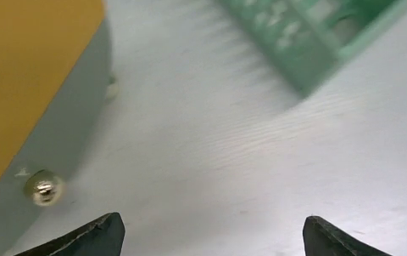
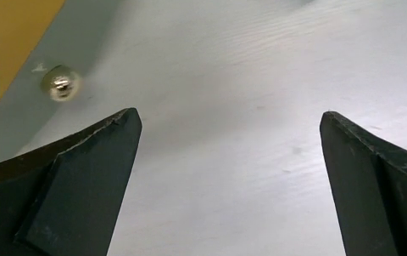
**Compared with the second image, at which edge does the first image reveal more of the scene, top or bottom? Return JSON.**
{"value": "top"}

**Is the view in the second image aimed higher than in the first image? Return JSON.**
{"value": "no"}

